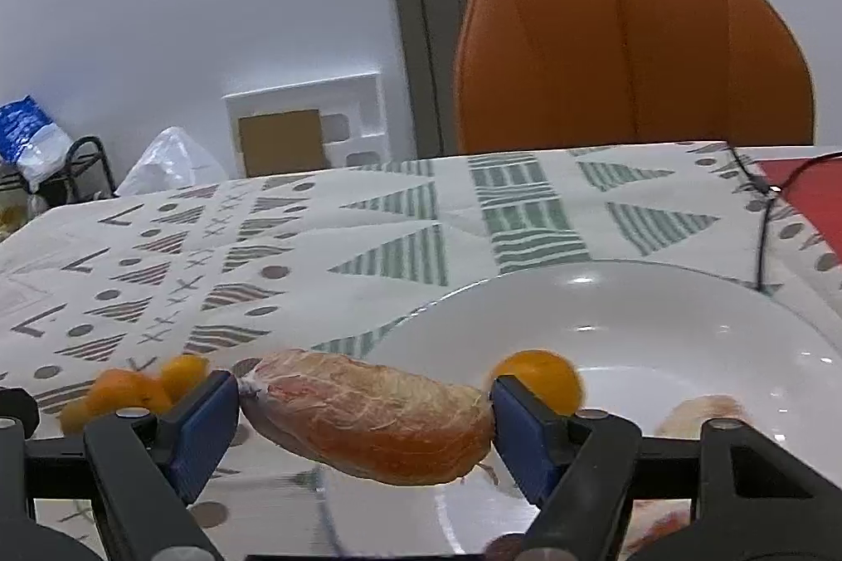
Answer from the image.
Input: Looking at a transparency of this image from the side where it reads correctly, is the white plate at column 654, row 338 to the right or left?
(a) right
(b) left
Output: (a)
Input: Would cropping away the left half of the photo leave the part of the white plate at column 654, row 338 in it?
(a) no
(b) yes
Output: (b)
